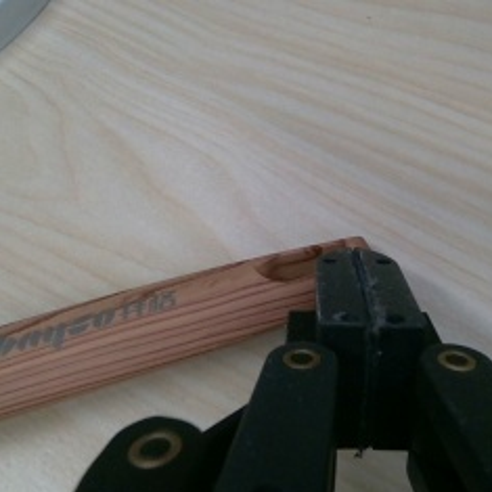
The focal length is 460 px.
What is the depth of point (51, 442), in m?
0.108
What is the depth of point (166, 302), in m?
0.099
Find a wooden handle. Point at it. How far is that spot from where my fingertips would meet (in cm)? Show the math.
Where the fingertips would meet: at (343, 277), depth ≈ 11.2 cm
Wooden handle: at (3, 371), depth ≈ 10.3 cm
Ahead = object depth - fingertip depth = 10.3 - 11.2 = -0.9 cm
Right of the fingertips ≈ -7.8 cm
Down from the fingertips ≈ 2.1 cm
Distance = sqrt(ahead^2 + right^2 + down^2) = sqrt((-0.9)^2 + (-7.8)^2 + 2.1^2) = 8.1 cm
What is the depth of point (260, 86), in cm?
15.0
